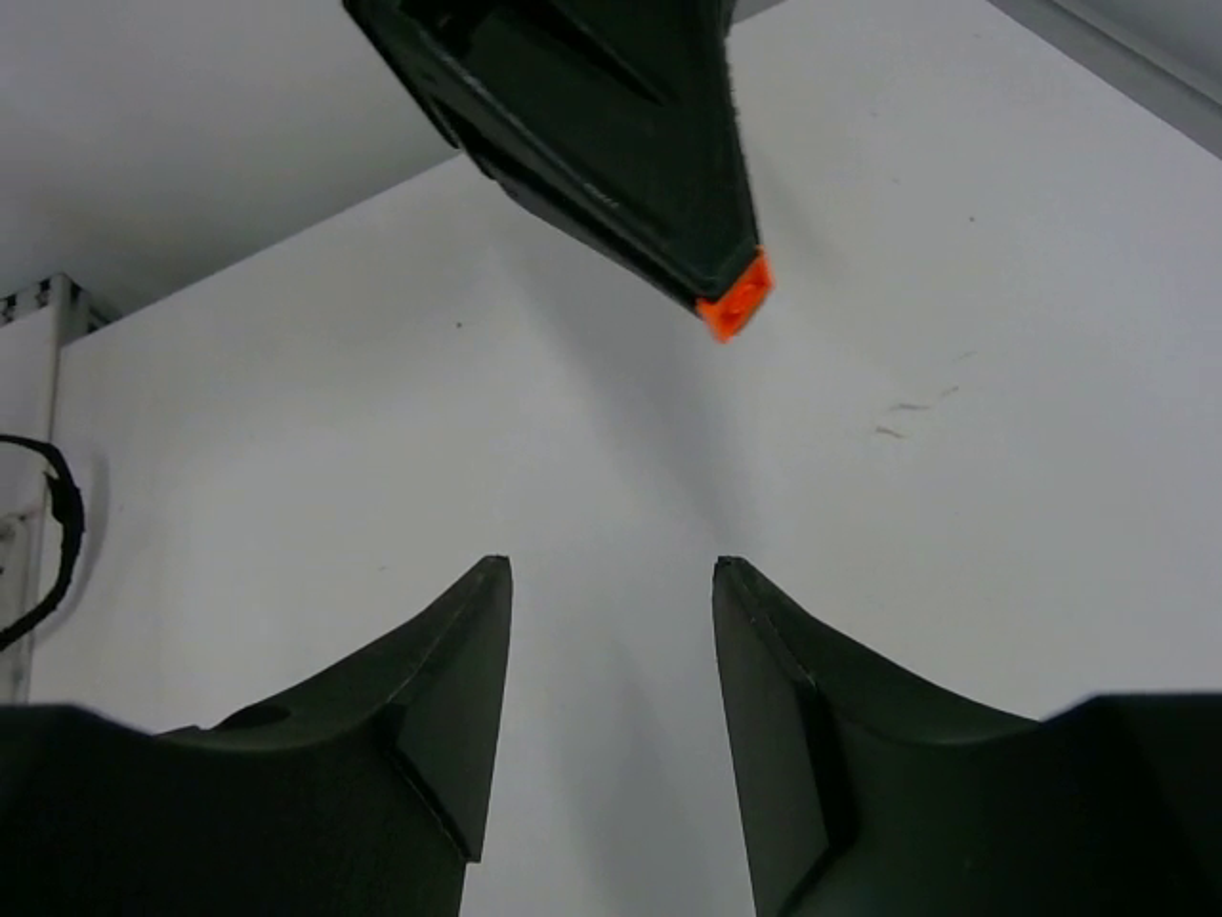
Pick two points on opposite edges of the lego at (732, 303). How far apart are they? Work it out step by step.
True size ≈ 1.7 cm
Endpoints: (707, 326), (771, 270)
Apparent size = √((771 - 707)² + (326 - 270)²) = 85 px
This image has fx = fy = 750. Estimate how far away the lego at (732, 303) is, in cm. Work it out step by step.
Distance from the camera = focal length · true size / apparent size = 750 · 1.7 / 85 = 15.0 cm
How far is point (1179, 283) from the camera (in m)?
0.359
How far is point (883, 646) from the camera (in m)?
0.308
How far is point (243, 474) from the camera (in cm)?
44.3
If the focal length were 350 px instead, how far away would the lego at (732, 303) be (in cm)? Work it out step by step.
Distance from the camera = focal length · true size / apparent size = 350 · 1.7 / 85 = 7.0 cm
